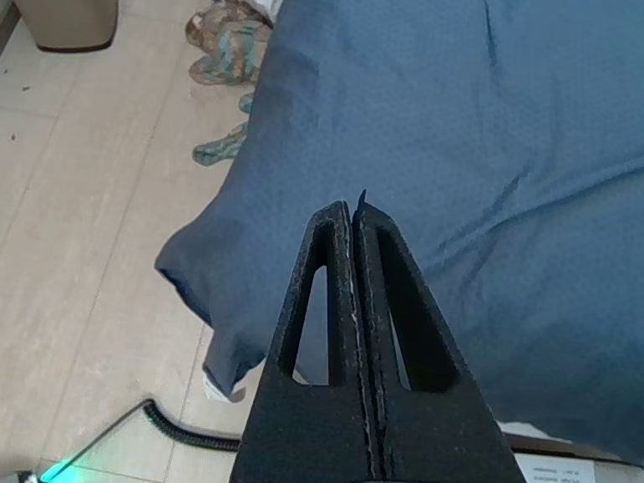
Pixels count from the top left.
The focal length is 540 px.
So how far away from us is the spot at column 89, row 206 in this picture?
107.8 centimeters.
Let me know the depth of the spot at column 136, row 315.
101.4 centimeters.
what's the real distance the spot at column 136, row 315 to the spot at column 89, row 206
24.9 centimeters.
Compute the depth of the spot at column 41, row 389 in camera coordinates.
94.4 centimeters.
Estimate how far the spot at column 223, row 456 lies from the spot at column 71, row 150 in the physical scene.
68.9 centimeters.
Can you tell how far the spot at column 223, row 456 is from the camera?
94.7 centimeters.
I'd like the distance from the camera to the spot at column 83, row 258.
103.9 centimeters.
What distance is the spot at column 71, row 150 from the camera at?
111.6 centimeters.
